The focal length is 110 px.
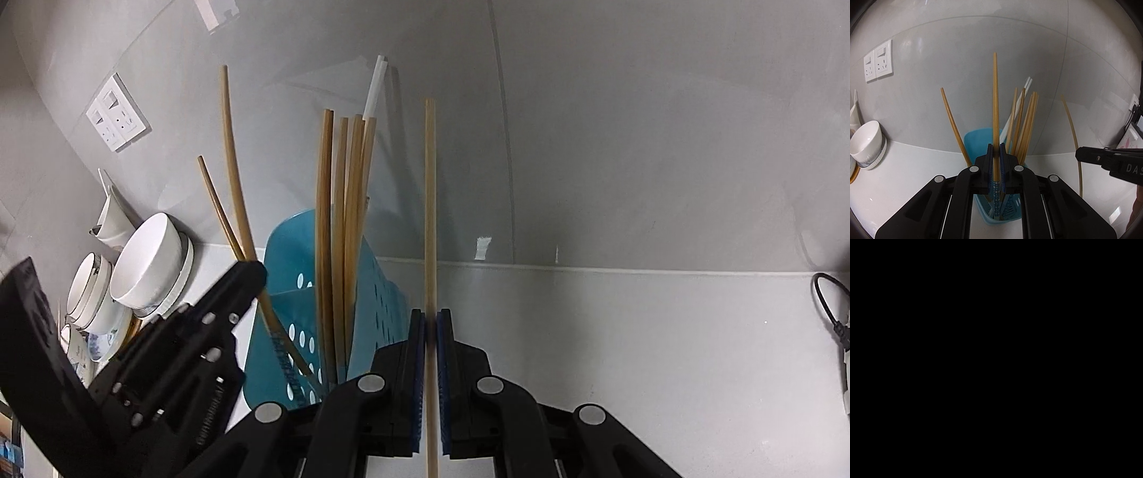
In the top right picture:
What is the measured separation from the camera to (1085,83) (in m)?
0.201

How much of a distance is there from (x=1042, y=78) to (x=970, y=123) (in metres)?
0.185

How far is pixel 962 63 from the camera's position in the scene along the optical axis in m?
0.182

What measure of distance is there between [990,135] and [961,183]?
0.517 ft

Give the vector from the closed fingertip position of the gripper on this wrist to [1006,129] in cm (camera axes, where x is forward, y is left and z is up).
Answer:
(7.1, -2.0, 1.9)

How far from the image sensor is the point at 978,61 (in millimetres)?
182

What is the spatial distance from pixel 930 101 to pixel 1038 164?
33.6 cm

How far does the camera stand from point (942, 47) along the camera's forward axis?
16.1cm

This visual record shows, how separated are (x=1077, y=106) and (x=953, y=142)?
349 mm

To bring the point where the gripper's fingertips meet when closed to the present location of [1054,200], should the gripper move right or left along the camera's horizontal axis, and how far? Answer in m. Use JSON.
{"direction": "right", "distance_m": 0.036}

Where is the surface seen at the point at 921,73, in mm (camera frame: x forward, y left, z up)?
(183, 154, 100)

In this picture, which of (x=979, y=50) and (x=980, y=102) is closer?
(x=979, y=50)

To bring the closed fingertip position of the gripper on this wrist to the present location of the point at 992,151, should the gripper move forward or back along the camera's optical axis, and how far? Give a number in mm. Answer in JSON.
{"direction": "back", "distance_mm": 23}

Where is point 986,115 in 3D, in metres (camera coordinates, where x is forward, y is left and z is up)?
(0.245, 0.019, 0.012)

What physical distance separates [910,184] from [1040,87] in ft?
1.292

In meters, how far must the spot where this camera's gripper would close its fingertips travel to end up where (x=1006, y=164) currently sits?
0.044

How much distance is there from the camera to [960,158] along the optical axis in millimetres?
301

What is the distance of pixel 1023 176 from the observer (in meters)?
0.069

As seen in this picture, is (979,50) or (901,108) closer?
(979,50)

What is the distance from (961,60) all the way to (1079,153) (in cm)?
23.8

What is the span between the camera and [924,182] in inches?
8.45

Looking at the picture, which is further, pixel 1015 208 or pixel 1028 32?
pixel 1015 208

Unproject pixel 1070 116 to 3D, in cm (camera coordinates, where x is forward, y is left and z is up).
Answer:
(25.2, -20.2, 1.2)

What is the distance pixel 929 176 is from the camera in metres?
0.233

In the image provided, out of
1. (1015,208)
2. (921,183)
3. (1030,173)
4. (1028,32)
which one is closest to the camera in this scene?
(1030,173)

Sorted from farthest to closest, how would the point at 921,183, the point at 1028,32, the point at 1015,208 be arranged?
the point at 921,183
the point at 1015,208
the point at 1028,32

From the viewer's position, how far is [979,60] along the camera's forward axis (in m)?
0.181
